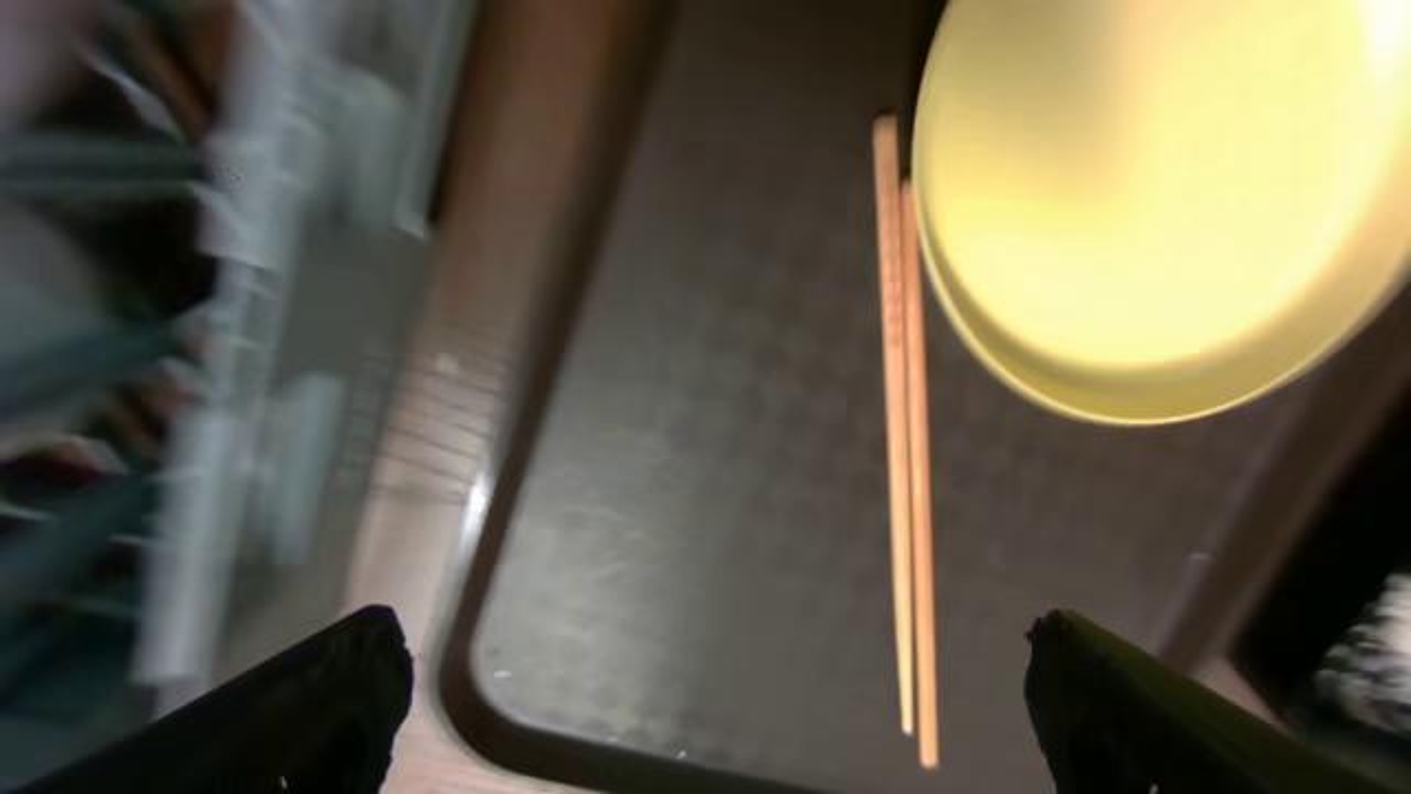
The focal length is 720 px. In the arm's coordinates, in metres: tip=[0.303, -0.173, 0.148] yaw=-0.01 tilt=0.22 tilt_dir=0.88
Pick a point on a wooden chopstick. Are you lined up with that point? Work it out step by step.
Wooden chopstick: at (885, 131)
Spot straight below the gripper: (646, 367)
Gap right in the picture ≈ 0.075 m
Gap up in the picture ≈ 0.077 m
Picture right, in the arm's axes = (cos(yaw), sin(yaw)) = (cos(-0.01), sin(-0.01)) = (1.000, -0.010)
Picture up, in the arm's axes = (-sin(yaw), cos(yaw)) = (0.010, 1.000)
Move = gap right × picture right + gap up × picture up = 0.075 × (1.000, -0.010) + 0.077 × (0.010, 1.000) = (0.076, 0.076) m
Goal = tip + move = (0.303, -0.173) + (0.076, 0.076) = (0.379, -0.097) m
Distance to move = √(0.076² + 0.076²) = 0.107 m
Lined up (within 0.02 m)? 0.107 ≥ 0.02, so no
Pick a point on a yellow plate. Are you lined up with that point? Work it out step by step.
Yellow plate: at (1162, 157)
Spot straight below the gripper: (646, 367)
Gap right in the picture ≈ 0.169 m
Gap up in the picture ≈ 0.071 m
Picture right, in the arm's axes = (cos(yaw), sin(yaw)) = (cos(-0.01), sin(-0.01)) = (1.000, -0.010)
Picture up, in the arm's axes = (-sin(yaw), cos(yaw)) = (0.010, 1.000)
Move = gap right × picture right + gap up × picture up = 0.169 × (1.000, -0.010) + 0.071 × (0.010, 1.000) = (0.170, 0.069) m
Goal = tip + move = (0.303, -0.173) + (0.170, 0.069) = (0.473, -0.104) m
Distance to move = √(0.170² + 0.069²) = 0.183 m
Lined up (within 0.02 m)? 0.183 ≥ 0.02, so no
